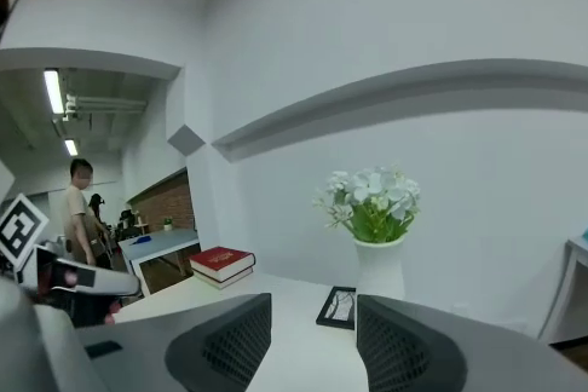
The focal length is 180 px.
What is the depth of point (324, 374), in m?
0.26
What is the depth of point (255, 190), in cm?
124.4
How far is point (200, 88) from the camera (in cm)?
110.2
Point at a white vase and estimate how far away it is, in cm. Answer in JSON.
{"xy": [379, 265], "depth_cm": 25.4}
